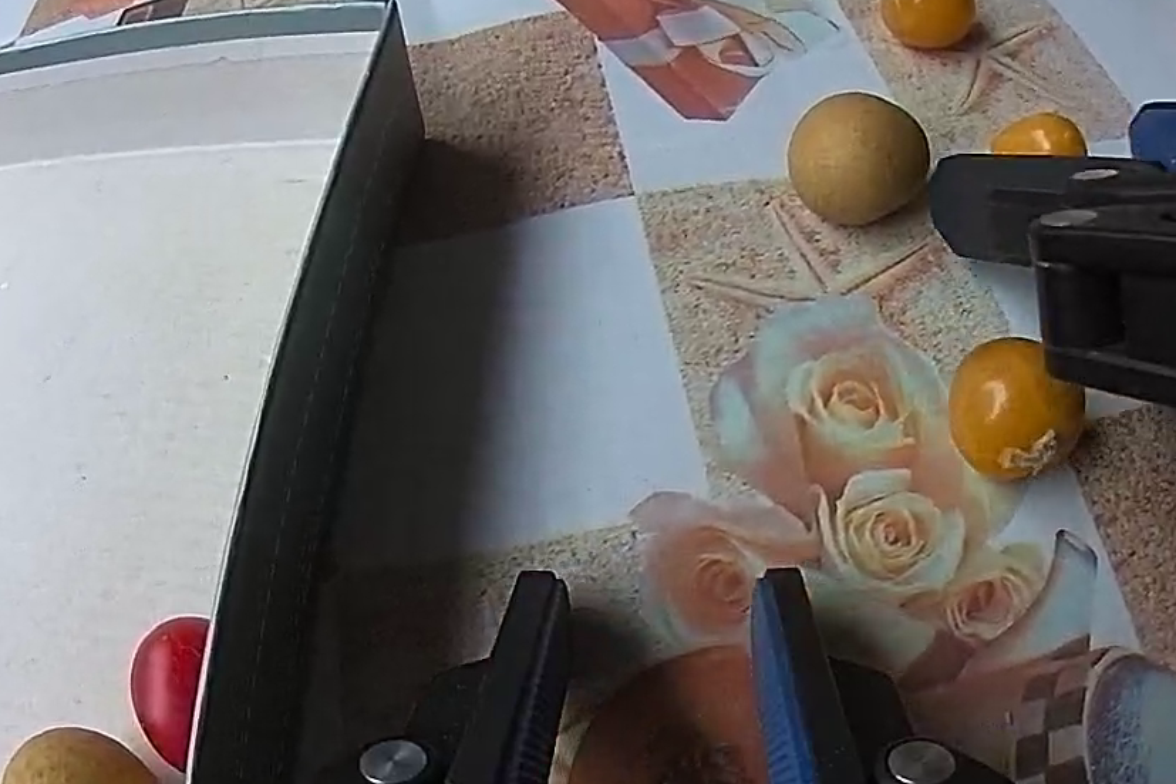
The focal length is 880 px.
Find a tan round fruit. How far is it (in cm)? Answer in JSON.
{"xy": [853, 152], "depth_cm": 15.2}
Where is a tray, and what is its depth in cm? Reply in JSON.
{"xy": [0, 390], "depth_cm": 14.6}
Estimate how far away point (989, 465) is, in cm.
13.5
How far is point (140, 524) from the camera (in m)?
0.132
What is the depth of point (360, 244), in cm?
14.4
